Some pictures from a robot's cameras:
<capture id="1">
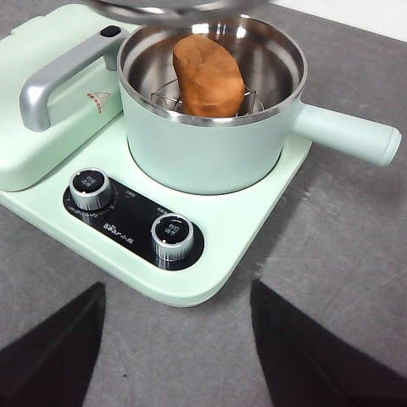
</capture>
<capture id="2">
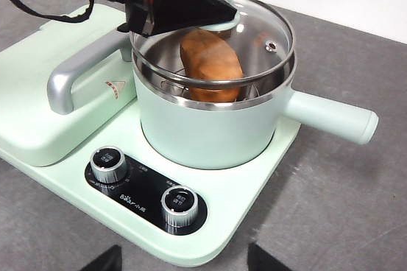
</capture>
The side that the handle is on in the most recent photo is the right.
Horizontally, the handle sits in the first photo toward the left.
